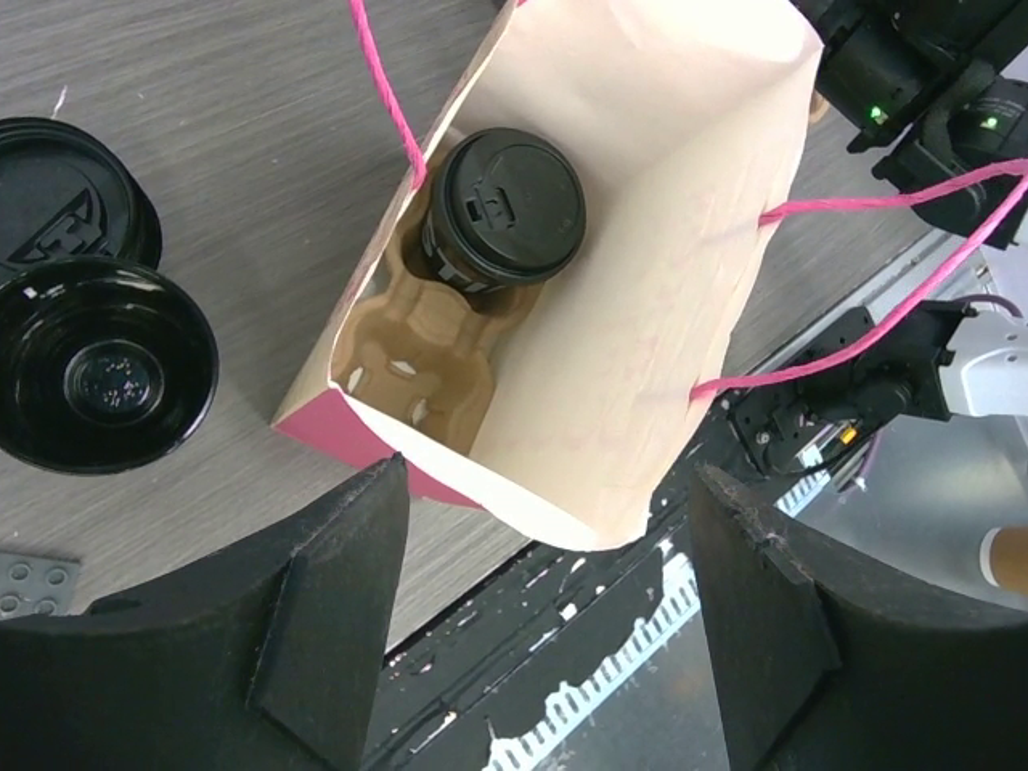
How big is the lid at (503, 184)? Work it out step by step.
Physical span: about 8.4 cm
Endpoints: (474, 135), (555, 270)
Apparent span = sqrt((555 - 474)^2 + (270 - 135)^2) = 157 px
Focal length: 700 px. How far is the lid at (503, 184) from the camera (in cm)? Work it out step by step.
Distance from the camera = focal length * physical span / apparent span = 700 * 8.4 / 157 = 37.5 cm
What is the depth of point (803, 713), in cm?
7.9
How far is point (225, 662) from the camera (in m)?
0.067
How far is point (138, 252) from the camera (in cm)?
35.3
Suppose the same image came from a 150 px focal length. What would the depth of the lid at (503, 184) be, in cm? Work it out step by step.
Distance from the camera = focal length * physical span / apparent span = 150 * 8.4 / 157 = 8.0 cm
